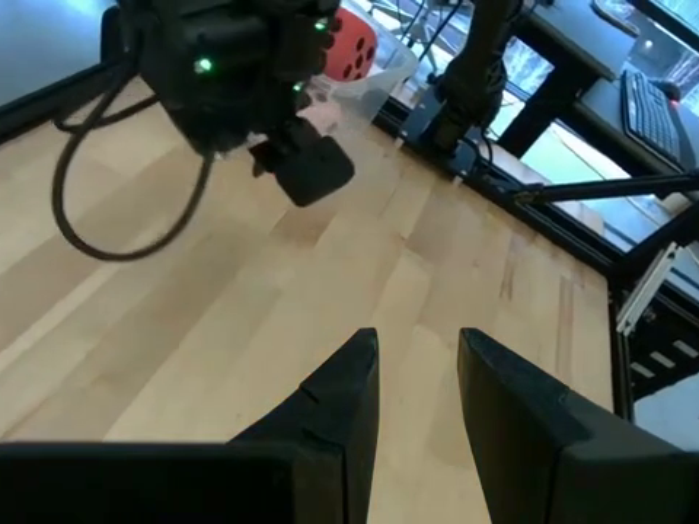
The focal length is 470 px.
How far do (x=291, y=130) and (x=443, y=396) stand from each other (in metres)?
0.30

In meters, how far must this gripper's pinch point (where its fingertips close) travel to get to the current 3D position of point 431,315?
0.45

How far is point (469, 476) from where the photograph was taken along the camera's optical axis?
17.30 inches

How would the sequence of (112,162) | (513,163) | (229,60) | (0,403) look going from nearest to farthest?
(229,60) < (0,403) < (112,162) < (513,163)

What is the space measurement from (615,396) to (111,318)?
593 mm

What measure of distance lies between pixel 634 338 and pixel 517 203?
0.33 meters

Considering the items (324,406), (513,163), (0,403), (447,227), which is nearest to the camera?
(324,406)

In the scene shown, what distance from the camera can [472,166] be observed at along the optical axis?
73.7cm

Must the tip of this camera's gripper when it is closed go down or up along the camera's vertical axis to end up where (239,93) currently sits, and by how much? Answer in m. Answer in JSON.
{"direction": "up", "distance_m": 0.119}

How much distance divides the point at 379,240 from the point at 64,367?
35.1cm

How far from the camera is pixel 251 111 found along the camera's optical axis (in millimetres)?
295

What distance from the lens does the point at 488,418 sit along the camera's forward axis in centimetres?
8.3

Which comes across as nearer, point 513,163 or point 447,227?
point 447,227

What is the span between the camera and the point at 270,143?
34.7cm

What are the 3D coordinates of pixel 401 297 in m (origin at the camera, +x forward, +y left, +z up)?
(0.540, -0.060, -0.041)

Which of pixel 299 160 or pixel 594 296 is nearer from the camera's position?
pixel 299 160

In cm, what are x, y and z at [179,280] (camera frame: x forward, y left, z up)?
(43.6, 15.4, -1.7)

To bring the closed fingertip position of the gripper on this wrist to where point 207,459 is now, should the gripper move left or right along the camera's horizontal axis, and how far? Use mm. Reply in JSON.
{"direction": "left", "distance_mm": 26}

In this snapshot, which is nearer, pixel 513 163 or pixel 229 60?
pixel 229 60

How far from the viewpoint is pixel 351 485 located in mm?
67

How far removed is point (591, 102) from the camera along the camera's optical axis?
40.37 inches

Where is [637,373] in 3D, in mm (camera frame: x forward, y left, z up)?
(839, -530, -205)

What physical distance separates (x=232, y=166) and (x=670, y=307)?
71.1 cm

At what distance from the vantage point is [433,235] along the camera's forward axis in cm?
63.5

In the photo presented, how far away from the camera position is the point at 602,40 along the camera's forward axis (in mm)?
1035

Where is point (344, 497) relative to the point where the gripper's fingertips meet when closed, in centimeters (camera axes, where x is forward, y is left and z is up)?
(-4.8, 1.6, -1.0)

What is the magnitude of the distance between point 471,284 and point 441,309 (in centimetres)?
7.4
